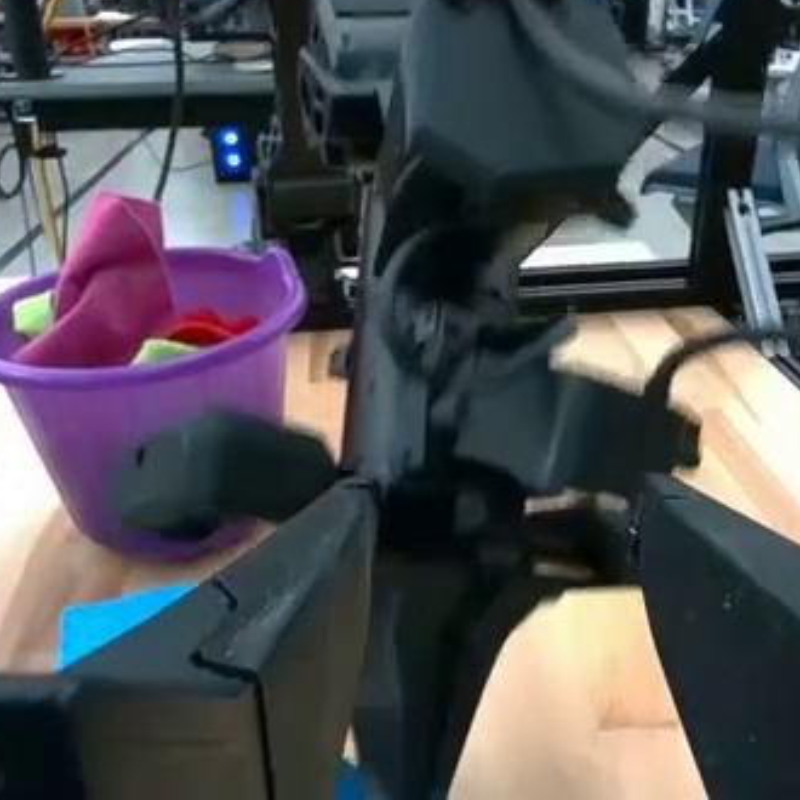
(1) In this picture, the blue sponge @ x=95, y=621 is left of the gripper or right?
Solution: Left.
(2) What's the approach-axis offset to the cloth @ x=110, y=289 from the fingertips in inches?
Solution: ~11.2 inches.
(3) Could you tell me how far to the left or right the cloth @ x=110, y=289 is from the fingers in inches?
Solution: Left: 6.9 inches.
(4) How far away along the pointing direction is the blue sponge @ x=95, y=621 from the gripper fingertips in inches?
Solution: ~8.0 inches.
